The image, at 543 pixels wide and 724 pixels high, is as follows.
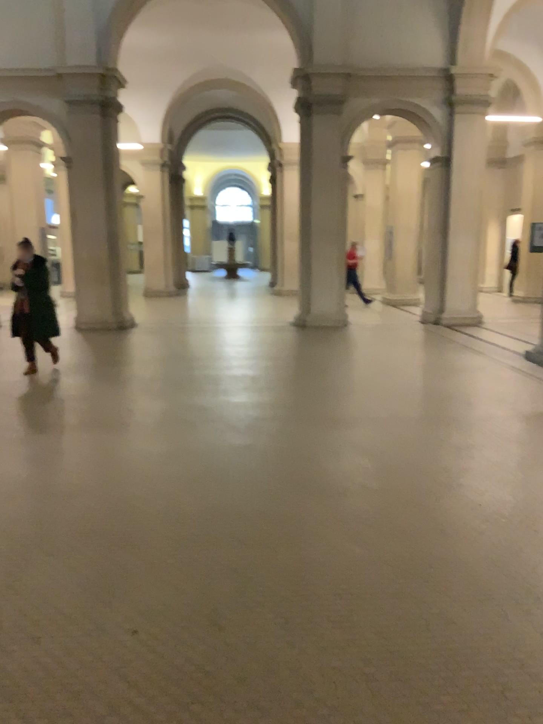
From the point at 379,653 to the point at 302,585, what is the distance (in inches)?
21.0

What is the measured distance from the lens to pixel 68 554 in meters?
3.03

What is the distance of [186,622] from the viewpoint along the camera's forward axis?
8.18ft

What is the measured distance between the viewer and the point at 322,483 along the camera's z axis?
390 cm

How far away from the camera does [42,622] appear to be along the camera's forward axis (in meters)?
2.51

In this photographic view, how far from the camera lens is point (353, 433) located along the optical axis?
4898 millimetres

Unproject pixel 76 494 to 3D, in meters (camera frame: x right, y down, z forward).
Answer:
(-1.19, 0.87, 3.73)

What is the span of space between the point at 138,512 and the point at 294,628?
4.44ft

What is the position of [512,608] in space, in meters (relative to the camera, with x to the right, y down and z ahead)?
(1.04, 1.09, 2.60)

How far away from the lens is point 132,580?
2801mm

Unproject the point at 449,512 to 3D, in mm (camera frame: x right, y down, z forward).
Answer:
(1033, 910, 3492)

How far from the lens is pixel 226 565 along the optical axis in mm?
2922

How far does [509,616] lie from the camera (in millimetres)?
2543

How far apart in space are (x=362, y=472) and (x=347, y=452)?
381 millimetres

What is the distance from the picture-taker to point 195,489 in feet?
12.5

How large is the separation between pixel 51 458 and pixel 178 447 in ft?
2.99

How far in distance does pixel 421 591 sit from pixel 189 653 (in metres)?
1.06
